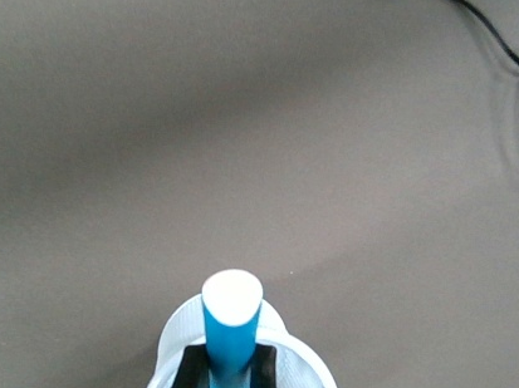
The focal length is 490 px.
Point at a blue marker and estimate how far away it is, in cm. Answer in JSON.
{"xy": [231, 295], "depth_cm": 12.3}
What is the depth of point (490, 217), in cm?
33.3
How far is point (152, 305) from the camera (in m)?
0.296
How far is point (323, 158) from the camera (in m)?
0.312
